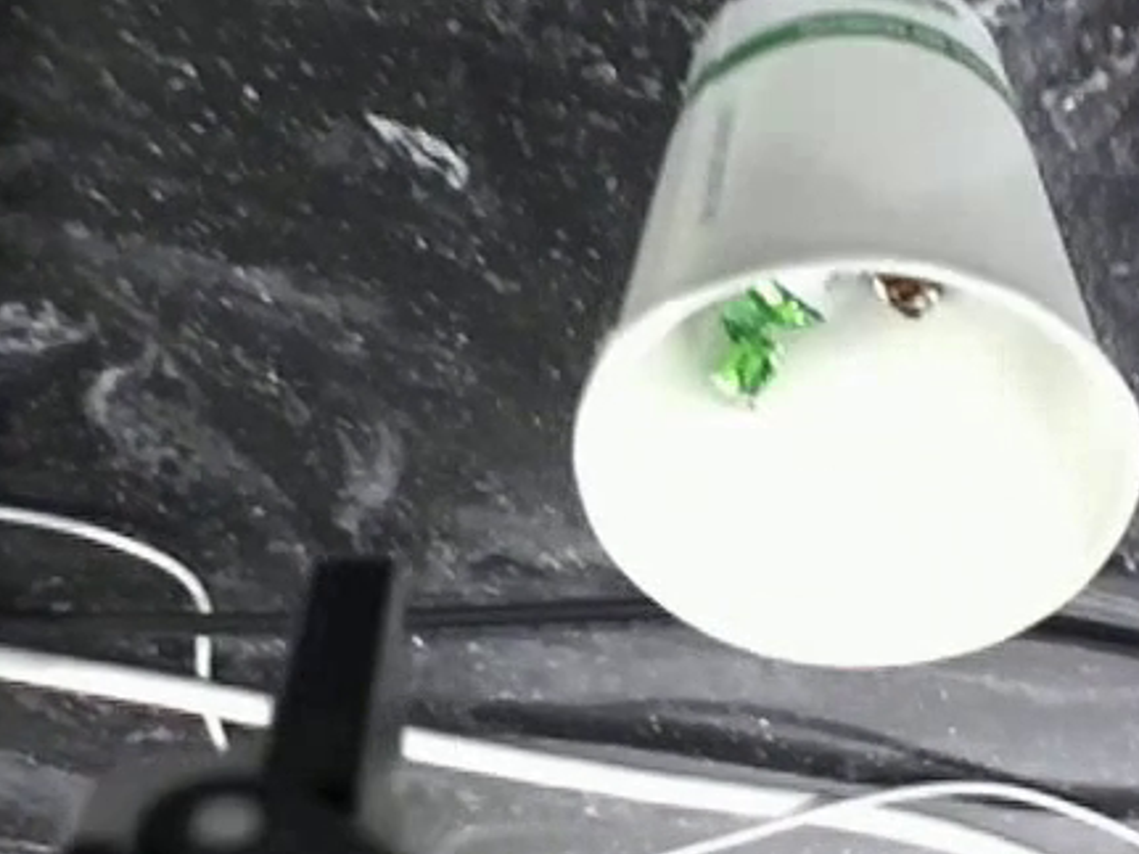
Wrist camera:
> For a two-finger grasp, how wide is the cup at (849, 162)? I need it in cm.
8.5 centimetres
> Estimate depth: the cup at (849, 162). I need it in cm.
30.3 centimetres
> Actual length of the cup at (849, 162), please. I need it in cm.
12.0 centimetres
